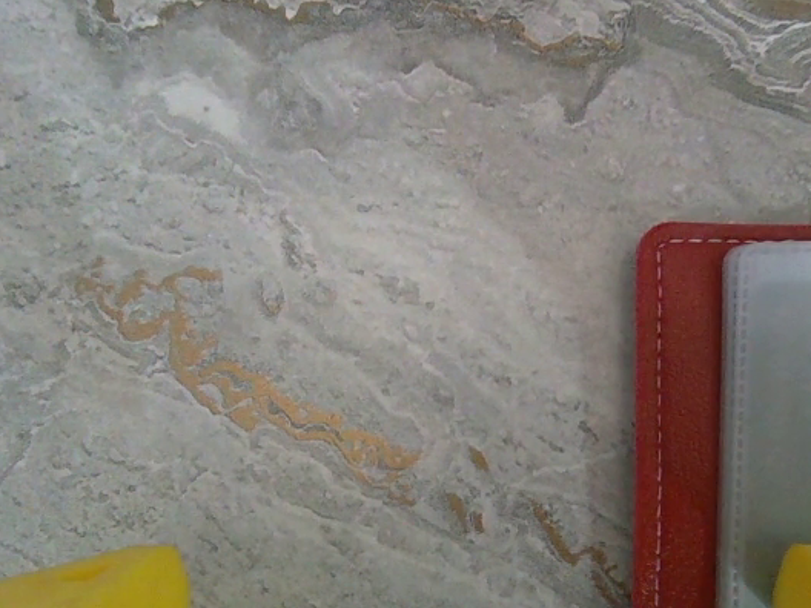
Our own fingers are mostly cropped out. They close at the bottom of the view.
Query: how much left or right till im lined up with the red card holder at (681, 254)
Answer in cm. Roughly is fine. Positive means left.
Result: -3
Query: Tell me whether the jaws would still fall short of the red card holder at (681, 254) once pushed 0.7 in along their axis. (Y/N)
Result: Y
